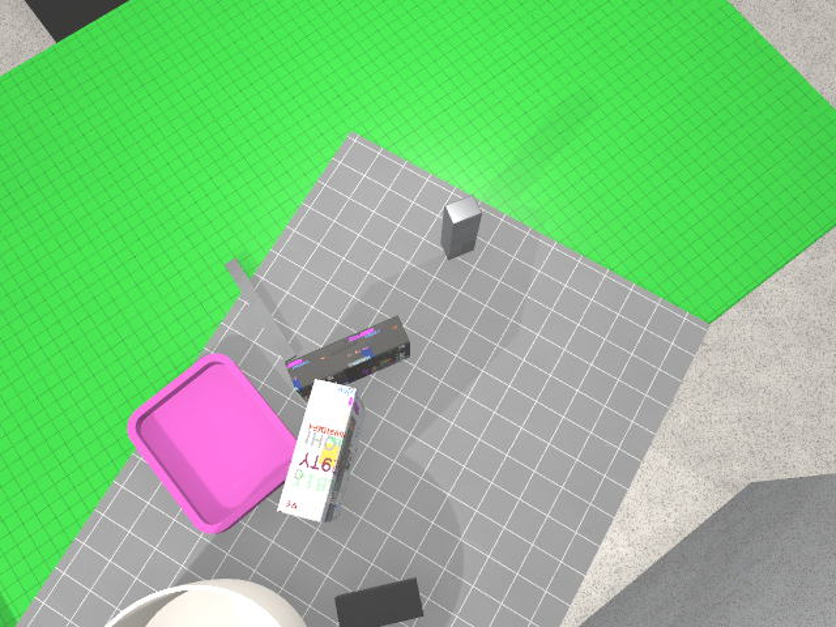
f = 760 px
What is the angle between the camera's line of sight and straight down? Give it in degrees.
15
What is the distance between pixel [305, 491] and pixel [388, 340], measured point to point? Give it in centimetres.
15.2
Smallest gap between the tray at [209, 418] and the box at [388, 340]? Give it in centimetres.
2.7
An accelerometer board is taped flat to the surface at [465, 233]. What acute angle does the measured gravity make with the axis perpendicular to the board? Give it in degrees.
90
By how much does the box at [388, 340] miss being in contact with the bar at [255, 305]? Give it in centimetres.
1.7
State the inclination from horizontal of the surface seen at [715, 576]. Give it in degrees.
90
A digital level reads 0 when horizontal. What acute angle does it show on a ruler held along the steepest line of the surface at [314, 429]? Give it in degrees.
0
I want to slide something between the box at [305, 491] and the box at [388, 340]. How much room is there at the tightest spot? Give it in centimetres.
1.1
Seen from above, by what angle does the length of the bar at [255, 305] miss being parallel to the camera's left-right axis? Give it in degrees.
57
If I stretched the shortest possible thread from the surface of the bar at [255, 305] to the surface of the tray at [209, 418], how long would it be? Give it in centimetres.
3.5
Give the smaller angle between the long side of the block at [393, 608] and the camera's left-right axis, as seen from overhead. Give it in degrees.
12
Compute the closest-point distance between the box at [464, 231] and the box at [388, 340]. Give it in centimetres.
8.5
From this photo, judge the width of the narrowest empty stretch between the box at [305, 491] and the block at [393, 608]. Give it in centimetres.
5.9
